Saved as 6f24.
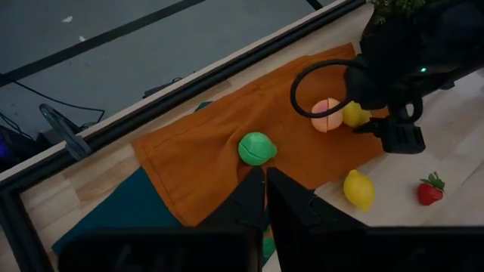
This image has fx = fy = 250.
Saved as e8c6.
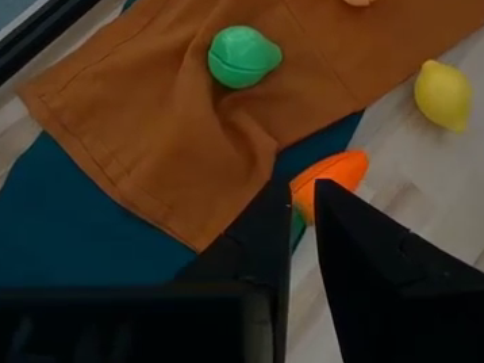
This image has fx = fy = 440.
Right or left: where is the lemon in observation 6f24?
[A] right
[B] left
A
